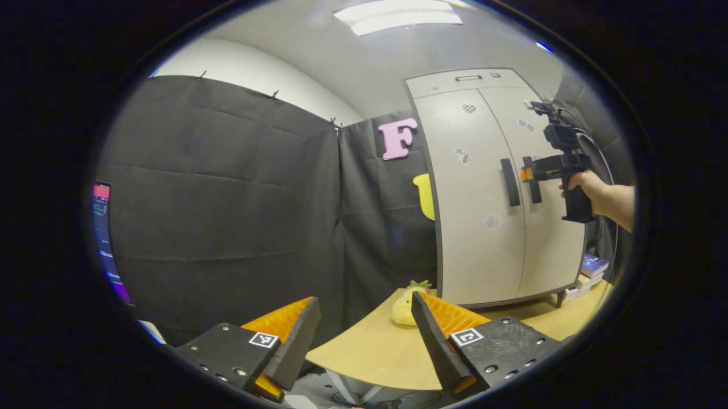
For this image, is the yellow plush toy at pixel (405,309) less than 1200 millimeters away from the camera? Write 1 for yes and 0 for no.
1

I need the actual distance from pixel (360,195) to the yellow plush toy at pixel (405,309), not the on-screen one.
938 millimeters

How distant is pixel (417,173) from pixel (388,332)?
1063 millimeters

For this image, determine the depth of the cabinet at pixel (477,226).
452 millimeters

